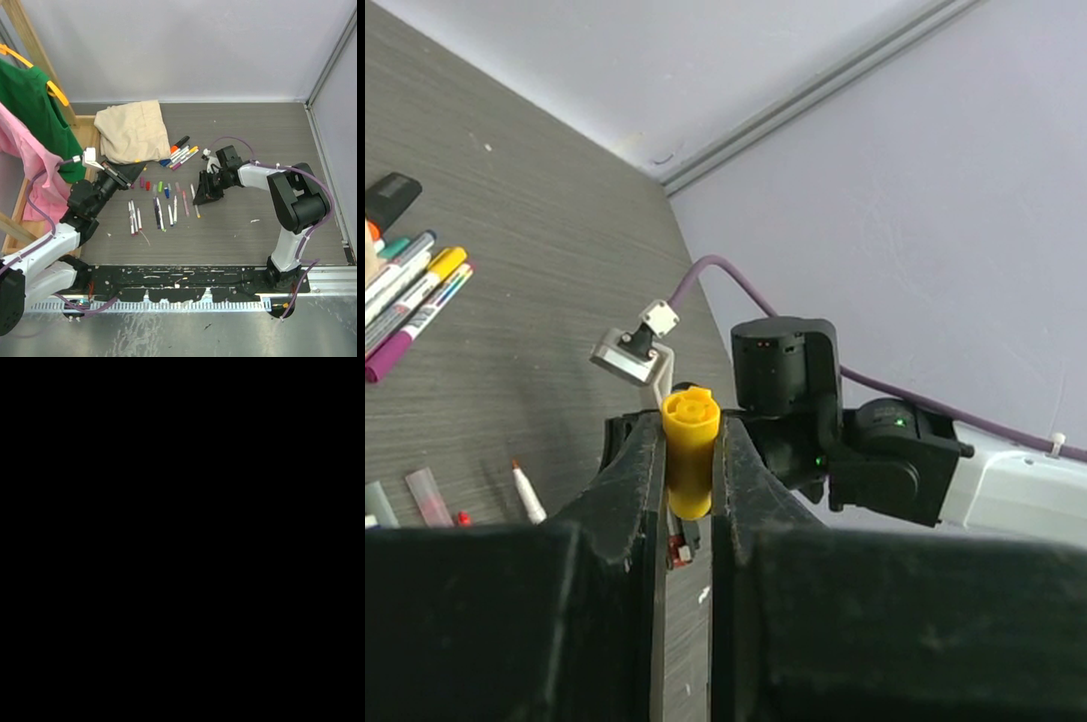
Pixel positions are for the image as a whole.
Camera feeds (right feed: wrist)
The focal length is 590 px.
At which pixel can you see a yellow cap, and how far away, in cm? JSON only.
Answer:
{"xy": [690, 434], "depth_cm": 12.2}

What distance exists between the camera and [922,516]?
0.366 metres

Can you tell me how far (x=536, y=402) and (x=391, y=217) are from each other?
162mm

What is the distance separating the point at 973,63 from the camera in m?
0.793

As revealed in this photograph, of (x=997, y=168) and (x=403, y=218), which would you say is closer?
(x=403, y=218)

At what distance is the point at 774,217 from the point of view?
35.18 inches

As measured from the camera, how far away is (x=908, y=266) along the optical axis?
81.4cm

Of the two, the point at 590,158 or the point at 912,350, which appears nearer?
the point at 590,158

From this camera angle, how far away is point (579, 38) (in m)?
0.624

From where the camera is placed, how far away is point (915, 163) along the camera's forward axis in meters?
0.816

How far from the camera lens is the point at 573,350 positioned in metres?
0.518

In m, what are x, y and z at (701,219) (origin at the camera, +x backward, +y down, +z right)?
(-0.941, -0.224, -0.040)

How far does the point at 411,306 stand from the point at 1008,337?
26.90 inches

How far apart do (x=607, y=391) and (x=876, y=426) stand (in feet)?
0.858

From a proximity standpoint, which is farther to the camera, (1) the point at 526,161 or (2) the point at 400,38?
(1) the point at 526,161

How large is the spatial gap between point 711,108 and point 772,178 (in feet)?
0.448

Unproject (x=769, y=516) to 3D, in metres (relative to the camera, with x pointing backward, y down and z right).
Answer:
(-0.085, 0.022, 0.006)

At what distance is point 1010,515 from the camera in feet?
1.184
